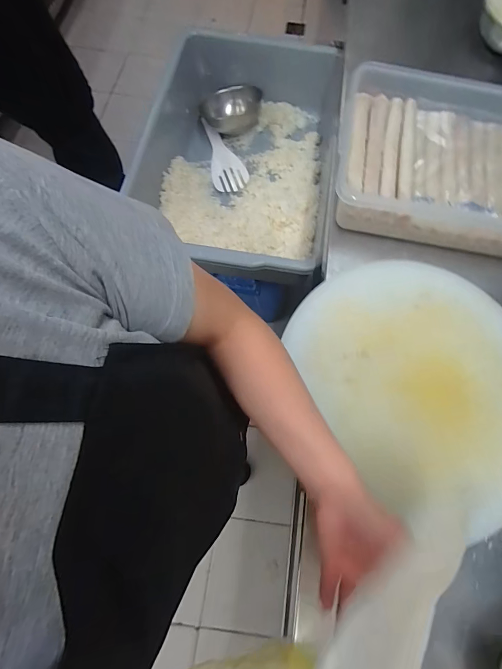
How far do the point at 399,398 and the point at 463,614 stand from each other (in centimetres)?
24.8

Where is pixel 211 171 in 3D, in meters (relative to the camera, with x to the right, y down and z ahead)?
(-0.092, -0.436, 0.863)

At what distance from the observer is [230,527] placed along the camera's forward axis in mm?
1205

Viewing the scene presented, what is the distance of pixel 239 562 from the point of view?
1186 millimetres

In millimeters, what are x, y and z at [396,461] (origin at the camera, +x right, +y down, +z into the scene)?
(173, 142, 389)

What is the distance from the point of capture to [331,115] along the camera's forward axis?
915 mm

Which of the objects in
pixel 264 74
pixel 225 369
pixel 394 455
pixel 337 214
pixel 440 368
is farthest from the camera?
pixel 264 74

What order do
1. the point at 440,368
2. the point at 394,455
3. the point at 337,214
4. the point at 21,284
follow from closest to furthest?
the point at 21,284 → the point at 394,455 → the point at 440,368 → the point at 337,214

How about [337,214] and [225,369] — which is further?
[337,214]

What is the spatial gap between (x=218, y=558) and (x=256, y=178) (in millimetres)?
1173

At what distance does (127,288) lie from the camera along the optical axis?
218 millimetres

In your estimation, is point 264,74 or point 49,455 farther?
point 264,74

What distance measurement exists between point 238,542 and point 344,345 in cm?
99.8

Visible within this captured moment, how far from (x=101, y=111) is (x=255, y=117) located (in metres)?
1.274

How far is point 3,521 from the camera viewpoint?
171mm

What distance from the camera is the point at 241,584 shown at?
3.834 ft

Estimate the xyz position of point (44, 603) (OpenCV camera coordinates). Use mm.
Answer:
(-97, 128, 191)

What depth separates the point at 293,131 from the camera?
2.869 feet

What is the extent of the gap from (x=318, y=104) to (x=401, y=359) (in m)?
0.822

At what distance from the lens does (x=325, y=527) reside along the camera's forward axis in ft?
1.099

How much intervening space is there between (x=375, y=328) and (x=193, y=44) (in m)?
0.824

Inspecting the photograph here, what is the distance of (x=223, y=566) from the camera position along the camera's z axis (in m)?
1.174

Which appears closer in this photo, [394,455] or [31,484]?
[31,484]
